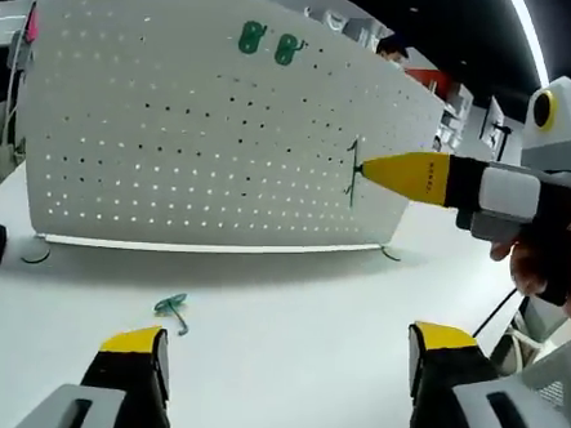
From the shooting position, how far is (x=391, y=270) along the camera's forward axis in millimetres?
534

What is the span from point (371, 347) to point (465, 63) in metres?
4.601

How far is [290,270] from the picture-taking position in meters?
0.441

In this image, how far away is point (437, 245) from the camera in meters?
0.759

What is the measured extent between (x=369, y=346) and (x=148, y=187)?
0.360m

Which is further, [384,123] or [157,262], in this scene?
[384,123]

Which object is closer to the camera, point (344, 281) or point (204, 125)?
point (204, 125)

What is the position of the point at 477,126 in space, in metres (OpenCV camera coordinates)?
(3.568, -1.568, 3.955)

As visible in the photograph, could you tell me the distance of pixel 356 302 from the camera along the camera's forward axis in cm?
40.8

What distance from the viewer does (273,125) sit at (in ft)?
1.187

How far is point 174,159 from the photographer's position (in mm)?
324

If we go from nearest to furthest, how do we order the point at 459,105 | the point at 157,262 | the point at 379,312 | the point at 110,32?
the point at 110,32 → the point at 157,262 → the point at 379,312 → the point at 459,105

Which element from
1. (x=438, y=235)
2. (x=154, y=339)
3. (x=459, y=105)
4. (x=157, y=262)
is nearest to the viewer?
(x=154, y=339)

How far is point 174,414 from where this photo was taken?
0.175 metres

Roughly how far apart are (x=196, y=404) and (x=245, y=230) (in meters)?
0.278

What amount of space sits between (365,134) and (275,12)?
251 millimetres

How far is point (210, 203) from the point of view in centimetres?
37.9

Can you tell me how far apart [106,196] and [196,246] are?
0.535ft

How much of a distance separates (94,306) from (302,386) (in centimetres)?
24.4

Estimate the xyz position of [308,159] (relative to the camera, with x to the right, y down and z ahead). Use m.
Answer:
(0.036, -0.084, 0.414)

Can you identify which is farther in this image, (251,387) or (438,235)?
(438,235)

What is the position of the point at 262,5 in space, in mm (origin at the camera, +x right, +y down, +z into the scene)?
(-29, -259, 268)

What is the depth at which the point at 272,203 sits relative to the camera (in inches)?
16.75
